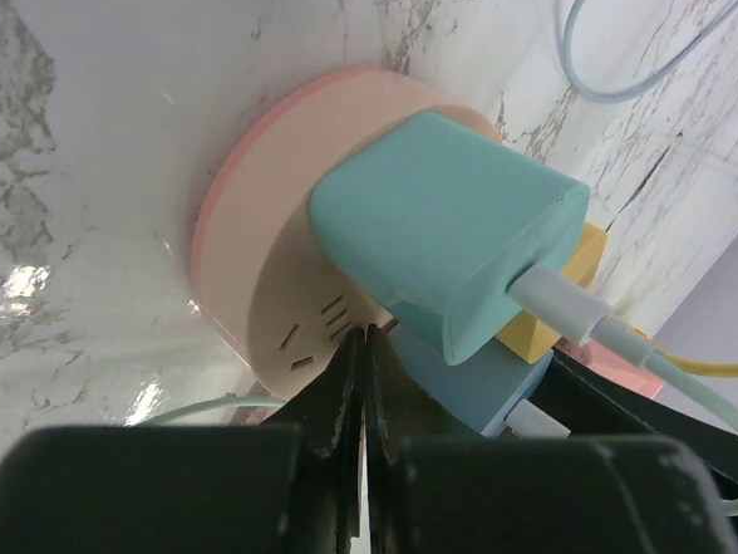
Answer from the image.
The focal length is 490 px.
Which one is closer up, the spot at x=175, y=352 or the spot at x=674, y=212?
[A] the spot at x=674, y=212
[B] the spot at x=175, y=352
[B]

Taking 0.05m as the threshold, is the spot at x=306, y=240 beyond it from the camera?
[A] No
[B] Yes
[B]

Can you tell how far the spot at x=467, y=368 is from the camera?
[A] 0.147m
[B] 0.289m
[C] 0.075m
[A]

